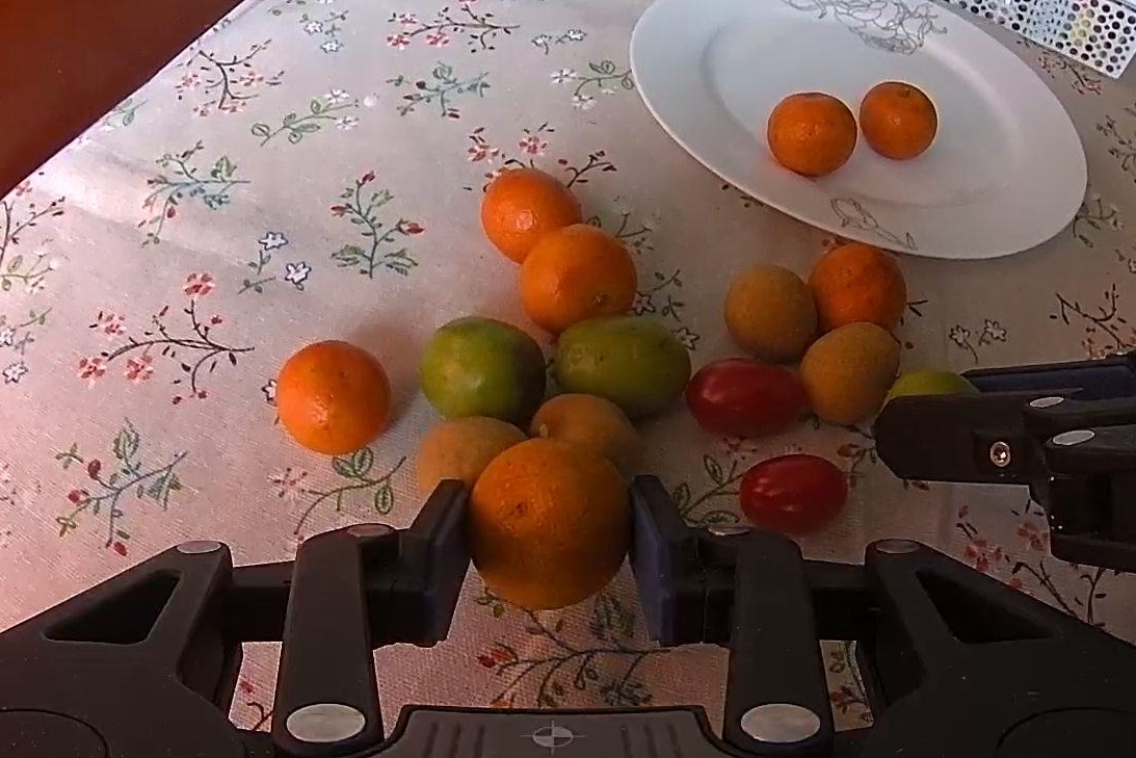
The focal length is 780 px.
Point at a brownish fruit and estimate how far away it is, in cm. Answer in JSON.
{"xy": [458, 452], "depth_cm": 17.2}
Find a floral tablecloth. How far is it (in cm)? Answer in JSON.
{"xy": [222, 175], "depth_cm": 27.5}
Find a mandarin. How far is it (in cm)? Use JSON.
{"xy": [550, 520], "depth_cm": 13.0}
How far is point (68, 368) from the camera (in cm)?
21.3
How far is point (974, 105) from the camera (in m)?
0.309
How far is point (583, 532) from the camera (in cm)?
13.1
